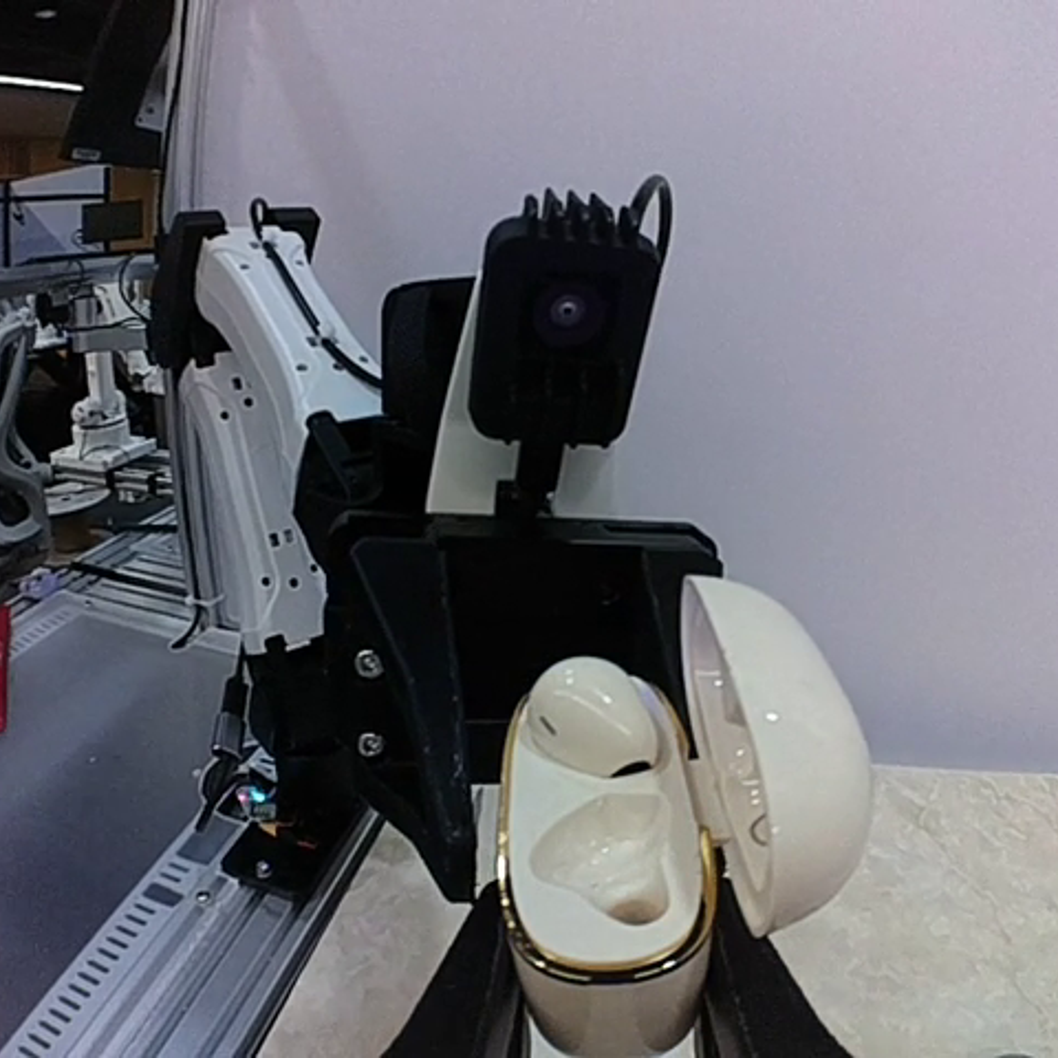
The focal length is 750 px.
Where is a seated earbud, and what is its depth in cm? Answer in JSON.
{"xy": [589, 721], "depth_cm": 8.4}
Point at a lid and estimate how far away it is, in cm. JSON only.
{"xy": [781, 781], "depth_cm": 6.5}
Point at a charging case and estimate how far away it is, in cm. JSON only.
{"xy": [609, 865], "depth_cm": 7.1}
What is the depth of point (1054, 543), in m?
0.578
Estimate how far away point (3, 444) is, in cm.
151.9
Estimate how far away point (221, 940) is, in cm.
38.1
